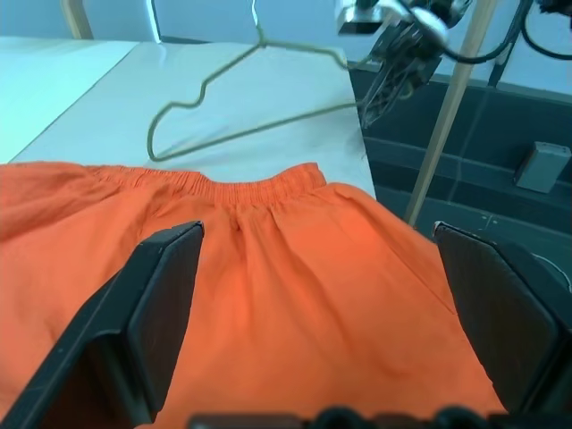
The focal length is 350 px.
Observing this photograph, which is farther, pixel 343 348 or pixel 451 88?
pixel 451 88

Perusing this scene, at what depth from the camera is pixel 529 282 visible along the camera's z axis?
6.7 cm

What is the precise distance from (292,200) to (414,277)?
0.119 m

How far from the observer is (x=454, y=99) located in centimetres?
63.2

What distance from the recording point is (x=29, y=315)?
213 millimetres

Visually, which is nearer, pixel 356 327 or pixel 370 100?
pixel 356 327

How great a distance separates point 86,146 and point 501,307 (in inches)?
16.86

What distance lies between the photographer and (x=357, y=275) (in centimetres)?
23.6

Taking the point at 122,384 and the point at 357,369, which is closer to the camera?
the point at 122,384

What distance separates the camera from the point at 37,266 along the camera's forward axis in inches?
9.23

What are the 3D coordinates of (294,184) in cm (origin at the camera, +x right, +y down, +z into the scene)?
(1.1, -2.5, 31.4)

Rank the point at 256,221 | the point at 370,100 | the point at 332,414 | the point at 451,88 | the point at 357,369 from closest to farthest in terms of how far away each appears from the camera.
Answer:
the point at 332,414, the point at 357,369, the point at 256,221, the point at 370,100, the point at 451,88

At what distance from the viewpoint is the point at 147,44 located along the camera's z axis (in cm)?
67.2

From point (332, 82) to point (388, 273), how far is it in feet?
1.275

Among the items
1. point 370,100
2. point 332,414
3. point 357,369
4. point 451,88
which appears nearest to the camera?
point 332,414

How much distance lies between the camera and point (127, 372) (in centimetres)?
6.2

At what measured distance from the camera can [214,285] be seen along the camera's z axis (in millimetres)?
238

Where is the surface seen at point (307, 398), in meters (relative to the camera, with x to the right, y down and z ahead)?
(0.013, 0.098, 0.183)

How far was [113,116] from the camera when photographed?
446mm

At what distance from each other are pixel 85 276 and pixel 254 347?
12.2 cm

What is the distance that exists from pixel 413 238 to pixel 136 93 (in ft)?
1.447

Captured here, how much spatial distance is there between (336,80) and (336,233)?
36.4 cm

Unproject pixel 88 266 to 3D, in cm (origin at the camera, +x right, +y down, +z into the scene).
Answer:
(-13.0, 3.7, 23.5)
